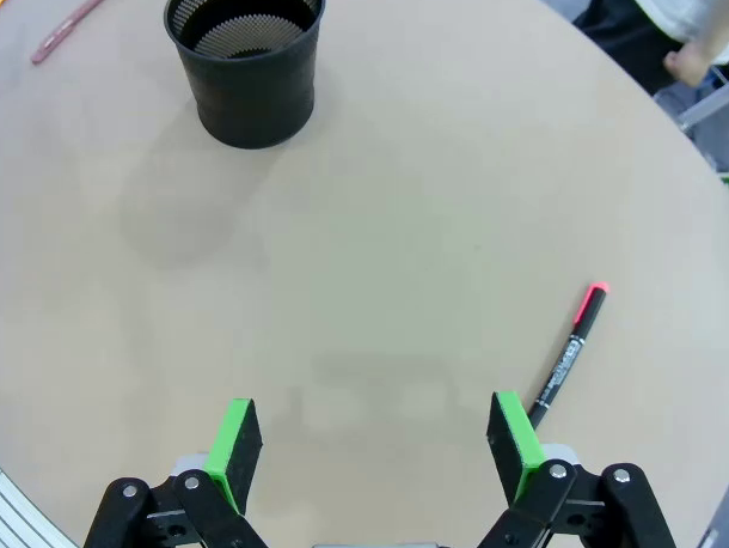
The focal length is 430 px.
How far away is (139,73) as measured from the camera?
0.891ft

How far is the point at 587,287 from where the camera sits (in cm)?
29.6

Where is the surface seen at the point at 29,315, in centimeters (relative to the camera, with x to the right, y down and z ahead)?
(-22.9, 2.7, 23.3)

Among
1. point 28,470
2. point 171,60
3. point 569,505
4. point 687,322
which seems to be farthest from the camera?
point 687,322

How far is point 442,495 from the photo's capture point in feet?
0.841

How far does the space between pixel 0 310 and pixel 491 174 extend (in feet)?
1.210

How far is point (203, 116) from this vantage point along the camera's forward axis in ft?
0.832

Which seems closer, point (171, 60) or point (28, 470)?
point (28, 470)

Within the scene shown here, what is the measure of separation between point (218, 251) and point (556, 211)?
240 millimetres

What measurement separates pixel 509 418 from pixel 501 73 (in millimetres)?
293

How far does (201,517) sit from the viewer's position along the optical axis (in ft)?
0.272

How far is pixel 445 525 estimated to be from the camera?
253 mm

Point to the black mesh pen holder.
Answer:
[247, 62]

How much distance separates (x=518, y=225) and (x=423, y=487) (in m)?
0.190

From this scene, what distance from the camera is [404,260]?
0.278m

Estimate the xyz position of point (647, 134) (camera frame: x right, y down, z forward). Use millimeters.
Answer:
(265, -132, 333)

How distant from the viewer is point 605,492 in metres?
0.084

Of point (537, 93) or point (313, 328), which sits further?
point (537, 93)

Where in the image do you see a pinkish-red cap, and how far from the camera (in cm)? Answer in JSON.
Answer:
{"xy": [584, 302], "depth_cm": 29.3}
